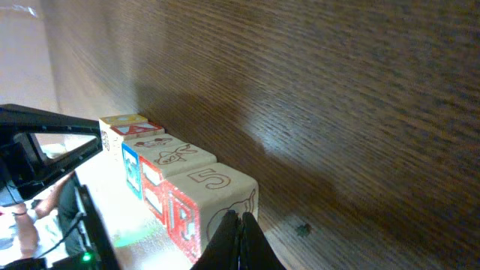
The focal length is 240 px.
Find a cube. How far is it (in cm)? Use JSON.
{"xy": [212, 190], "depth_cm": 9.8}
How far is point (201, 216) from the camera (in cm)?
8.9
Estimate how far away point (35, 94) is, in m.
0.69
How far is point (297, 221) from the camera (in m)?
0.09
